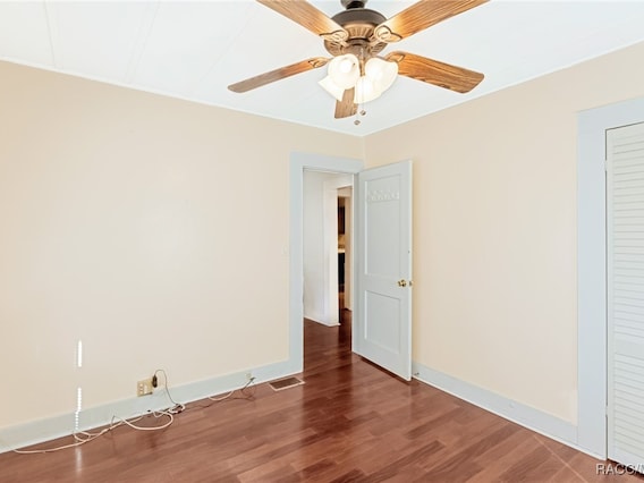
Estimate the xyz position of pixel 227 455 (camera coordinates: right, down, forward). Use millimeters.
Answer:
(-598, 1346, 2129)

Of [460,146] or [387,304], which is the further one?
[387,304]

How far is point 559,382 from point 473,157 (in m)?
1.78

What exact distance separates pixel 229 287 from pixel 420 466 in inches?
77.0

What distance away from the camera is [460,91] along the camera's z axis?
1895 millimetres

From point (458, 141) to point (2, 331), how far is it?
361cm

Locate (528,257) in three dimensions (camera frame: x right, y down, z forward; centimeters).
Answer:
(151, 12, 250)

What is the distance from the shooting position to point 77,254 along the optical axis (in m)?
2.37

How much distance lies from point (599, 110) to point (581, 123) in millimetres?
108

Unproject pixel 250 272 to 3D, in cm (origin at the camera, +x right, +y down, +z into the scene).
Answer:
(-67, 29, 312)

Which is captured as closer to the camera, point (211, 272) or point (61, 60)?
point (61, 60)

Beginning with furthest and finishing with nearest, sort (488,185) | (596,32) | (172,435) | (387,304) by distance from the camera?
1. (387,304)
2. (488,185)
3. (172,435)
4. (596,32)

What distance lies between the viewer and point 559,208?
7.66 ft

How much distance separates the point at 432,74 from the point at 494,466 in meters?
2.27

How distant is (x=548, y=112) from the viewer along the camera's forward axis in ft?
7.83

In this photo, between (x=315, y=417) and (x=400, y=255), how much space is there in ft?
5.31

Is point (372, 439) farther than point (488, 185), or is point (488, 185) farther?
point (488, 185)

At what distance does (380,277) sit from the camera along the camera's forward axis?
355 centimetres

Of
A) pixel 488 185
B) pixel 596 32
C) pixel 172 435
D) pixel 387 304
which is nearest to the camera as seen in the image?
pixel 596 32

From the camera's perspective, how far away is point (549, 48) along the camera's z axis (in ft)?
6.75

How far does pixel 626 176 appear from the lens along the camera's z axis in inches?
80.4

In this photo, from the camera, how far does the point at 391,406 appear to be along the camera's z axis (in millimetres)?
2739

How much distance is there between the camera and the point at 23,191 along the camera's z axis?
220 cm
